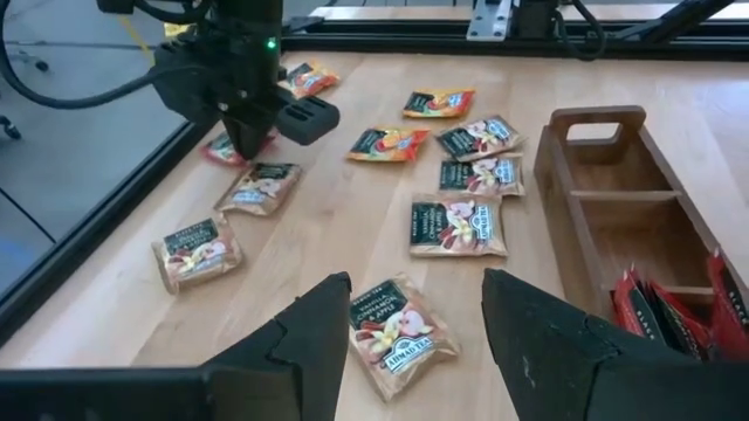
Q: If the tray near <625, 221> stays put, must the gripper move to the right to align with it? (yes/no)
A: Yes
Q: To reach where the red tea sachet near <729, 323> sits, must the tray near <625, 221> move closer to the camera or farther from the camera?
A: closer
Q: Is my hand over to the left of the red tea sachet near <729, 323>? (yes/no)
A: Yes
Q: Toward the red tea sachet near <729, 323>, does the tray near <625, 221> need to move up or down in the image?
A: down
